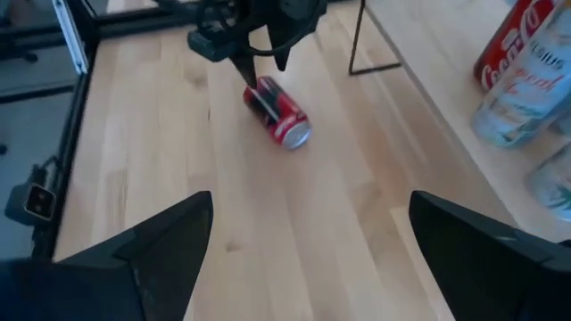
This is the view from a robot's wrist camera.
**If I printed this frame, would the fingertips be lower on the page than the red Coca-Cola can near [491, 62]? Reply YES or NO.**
YES

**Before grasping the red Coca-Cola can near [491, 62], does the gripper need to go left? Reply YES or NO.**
NO

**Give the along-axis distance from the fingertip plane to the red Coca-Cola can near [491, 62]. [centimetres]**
22.9 cm

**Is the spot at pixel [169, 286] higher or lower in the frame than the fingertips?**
lower

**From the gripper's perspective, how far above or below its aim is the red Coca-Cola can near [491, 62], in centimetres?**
up by 4.6 cm

